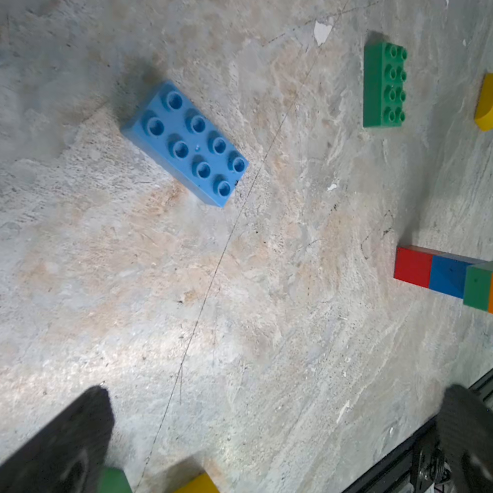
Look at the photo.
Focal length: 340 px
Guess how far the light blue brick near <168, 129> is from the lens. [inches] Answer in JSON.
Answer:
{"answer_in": 6.8}
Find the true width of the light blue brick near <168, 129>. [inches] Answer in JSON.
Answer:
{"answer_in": 1.3}
